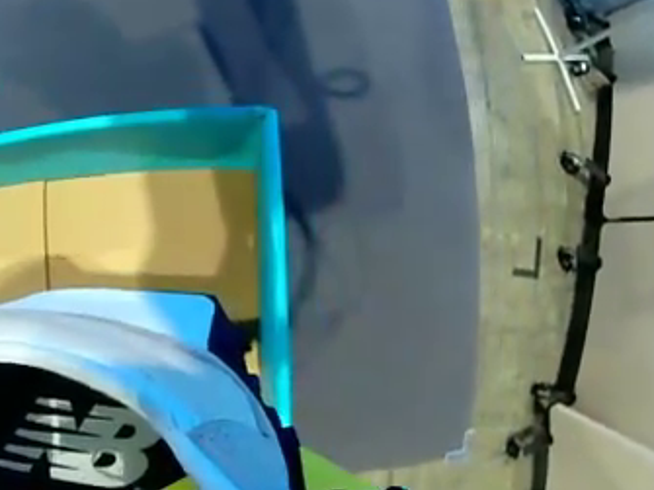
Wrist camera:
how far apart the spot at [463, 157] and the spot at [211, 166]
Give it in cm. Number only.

26.7

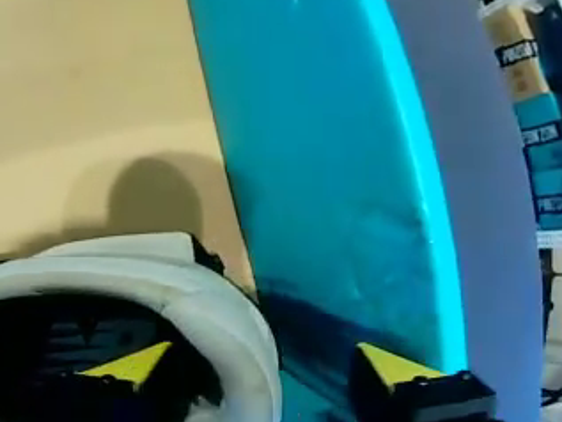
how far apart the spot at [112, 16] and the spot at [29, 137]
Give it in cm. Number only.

8.5

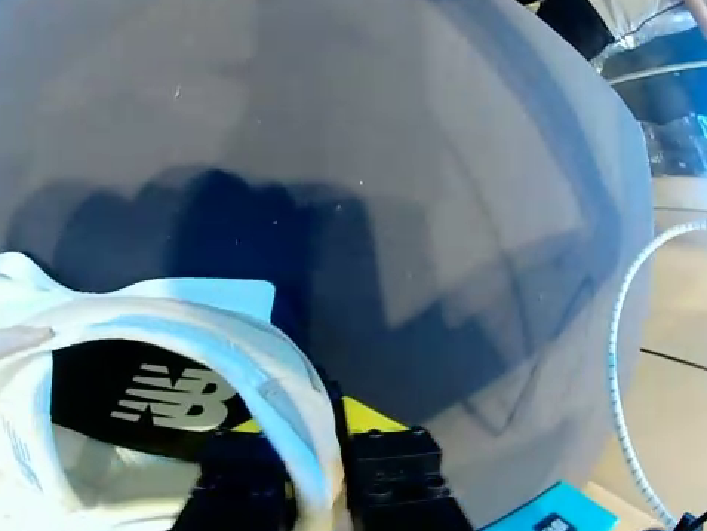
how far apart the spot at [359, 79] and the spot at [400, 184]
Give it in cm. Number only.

7.3

